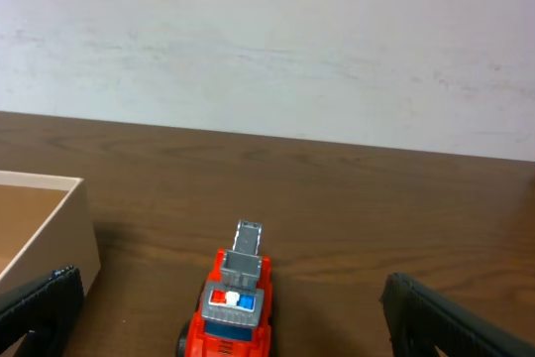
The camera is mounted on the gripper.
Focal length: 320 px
<question>How far ahead, along the approach direction, is the glossy red toy fire truck seen at (227, 330) from the gripper fingers?
A: 7.8 centimetres
B: 4.8 centimetres</question>
<answer>A</answer>
<question>How much should the claw move across and up or down to aim at the glossy red toy fire truck seen at (227, 330)?
A: left 0.2 centimetres / down 10.8 centimetres
B: left 0.2 centimetres / up 10.8 centimetres</question>
<answer>A</answer>
